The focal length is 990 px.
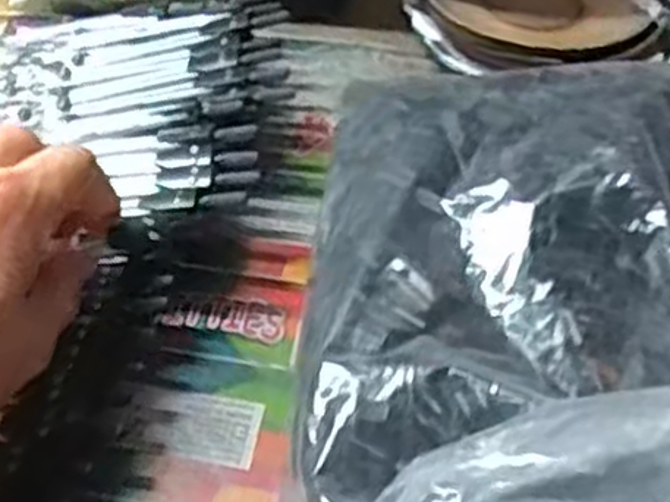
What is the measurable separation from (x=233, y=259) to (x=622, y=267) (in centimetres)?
15.2

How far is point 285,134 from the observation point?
1.570 ft

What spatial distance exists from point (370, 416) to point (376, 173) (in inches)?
4.51

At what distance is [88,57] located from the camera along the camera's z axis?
1.554ft

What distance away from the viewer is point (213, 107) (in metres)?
0.416

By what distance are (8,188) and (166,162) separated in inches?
4.78

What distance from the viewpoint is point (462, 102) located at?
0.405 metres

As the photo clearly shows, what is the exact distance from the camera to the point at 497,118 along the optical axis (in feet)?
1.302

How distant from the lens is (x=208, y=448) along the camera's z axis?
348 mm

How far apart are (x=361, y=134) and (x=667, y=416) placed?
0.187m

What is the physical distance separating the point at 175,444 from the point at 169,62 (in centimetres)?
18.9

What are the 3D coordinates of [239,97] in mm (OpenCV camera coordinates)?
(-41, -64, 419)

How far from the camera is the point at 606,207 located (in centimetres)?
35.7

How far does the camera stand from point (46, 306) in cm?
30.3

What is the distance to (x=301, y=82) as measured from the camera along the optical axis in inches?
20.09

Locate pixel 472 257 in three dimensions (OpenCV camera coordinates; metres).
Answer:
(0.046, 0.003, 0.351)

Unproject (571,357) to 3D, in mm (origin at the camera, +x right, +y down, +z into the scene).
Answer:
(74, 34, 332)
